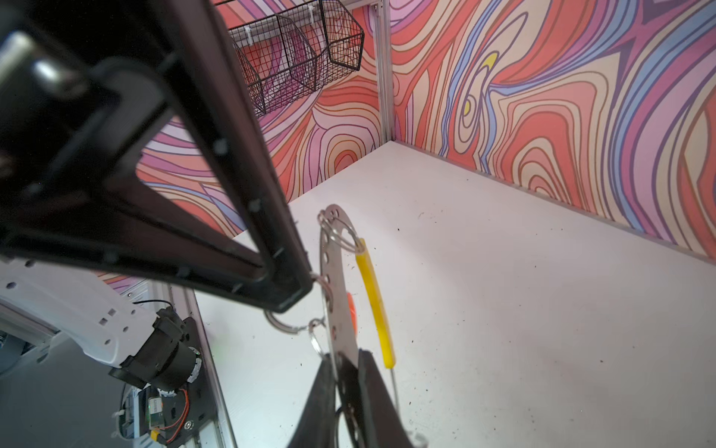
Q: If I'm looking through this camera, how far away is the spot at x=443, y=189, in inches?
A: 25.2 inches.
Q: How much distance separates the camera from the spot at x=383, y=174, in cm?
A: The depth is 73.9 centimetres.
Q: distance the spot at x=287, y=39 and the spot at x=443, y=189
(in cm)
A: They're about 49.8 centimetres apart.
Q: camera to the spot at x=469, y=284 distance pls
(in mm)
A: Depth: 446 millimetres.
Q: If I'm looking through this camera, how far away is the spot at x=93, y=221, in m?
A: Maybe 0.063 metres.
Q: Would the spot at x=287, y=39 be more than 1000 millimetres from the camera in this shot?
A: No
